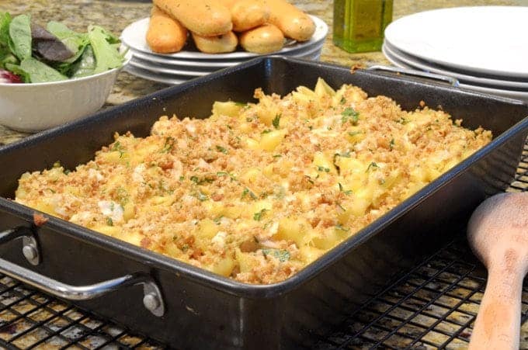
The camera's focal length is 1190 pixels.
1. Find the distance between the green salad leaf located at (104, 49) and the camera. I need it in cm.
roughly 131 cm
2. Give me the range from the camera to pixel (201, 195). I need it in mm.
roughly 1078 mm
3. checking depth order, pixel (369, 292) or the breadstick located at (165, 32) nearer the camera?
pixel (369, 292)
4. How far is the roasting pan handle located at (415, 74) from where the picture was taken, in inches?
roughly 50 in
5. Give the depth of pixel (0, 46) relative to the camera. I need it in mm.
roughly 1299 mm
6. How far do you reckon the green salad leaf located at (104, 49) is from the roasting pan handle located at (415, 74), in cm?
roughly 34 cm
